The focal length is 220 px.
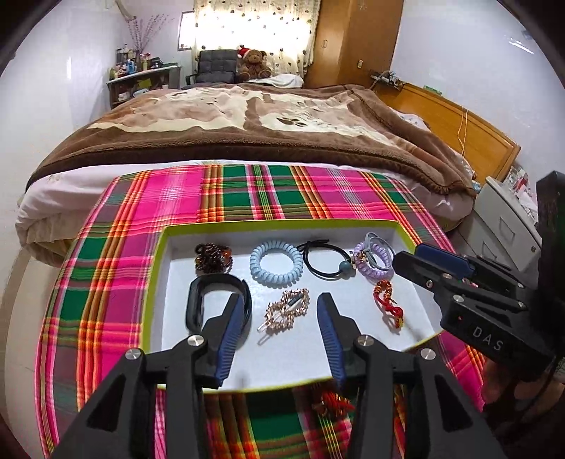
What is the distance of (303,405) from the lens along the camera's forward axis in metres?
0.133

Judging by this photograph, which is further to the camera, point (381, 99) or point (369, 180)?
point (381, 99)

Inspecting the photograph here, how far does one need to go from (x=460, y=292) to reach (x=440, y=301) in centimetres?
1.5

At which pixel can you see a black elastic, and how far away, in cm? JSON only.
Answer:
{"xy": [326, 259], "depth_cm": 23.3}

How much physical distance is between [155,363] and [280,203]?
253mm

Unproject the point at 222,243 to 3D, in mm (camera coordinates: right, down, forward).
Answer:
(-58, 0, 219)

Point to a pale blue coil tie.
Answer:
[276, 263]

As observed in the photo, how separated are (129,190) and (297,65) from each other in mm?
2515

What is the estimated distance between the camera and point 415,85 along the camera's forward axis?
1107 mm

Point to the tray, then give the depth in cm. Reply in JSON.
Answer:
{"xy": [157, 282], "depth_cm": 16.5}

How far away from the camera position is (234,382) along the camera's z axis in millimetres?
137

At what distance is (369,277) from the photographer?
22.3 cm

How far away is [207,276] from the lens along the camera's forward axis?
0.182 meters

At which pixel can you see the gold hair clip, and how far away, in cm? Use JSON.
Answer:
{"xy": [287, 310], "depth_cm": 18.5}

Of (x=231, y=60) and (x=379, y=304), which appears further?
(x=231, y=60)

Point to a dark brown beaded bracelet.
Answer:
[211,257]

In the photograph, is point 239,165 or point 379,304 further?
point 239,165

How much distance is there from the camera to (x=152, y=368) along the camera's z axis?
62 mm

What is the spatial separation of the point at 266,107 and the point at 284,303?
1.026m

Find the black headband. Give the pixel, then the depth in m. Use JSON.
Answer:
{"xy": [215, 293], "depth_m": 0.189}

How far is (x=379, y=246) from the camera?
0.249 metres

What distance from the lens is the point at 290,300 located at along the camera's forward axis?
19.0 cm

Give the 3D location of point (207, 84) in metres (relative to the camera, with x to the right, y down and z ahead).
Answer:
(-0.663, -1.475, 1.541)
